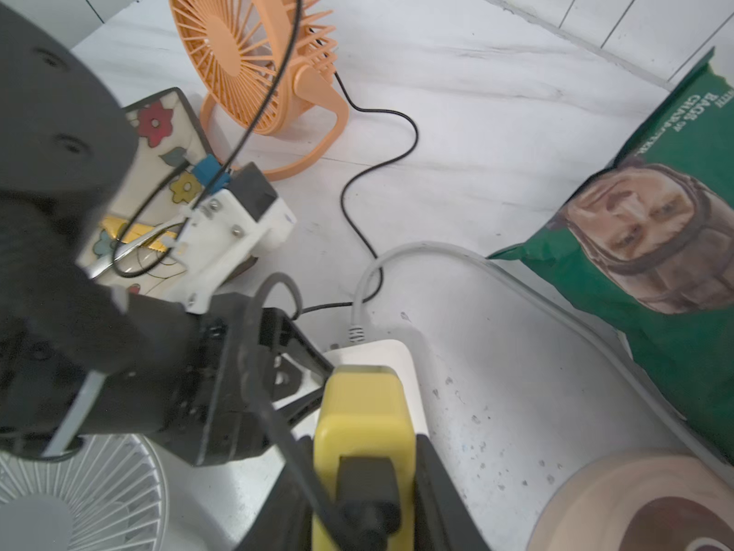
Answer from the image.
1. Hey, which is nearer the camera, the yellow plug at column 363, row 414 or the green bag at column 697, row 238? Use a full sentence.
Measured from the camera, the closer of the yellow plug at column 363, row 414 and the green bag at column 697, row 238 is the yellow plug.
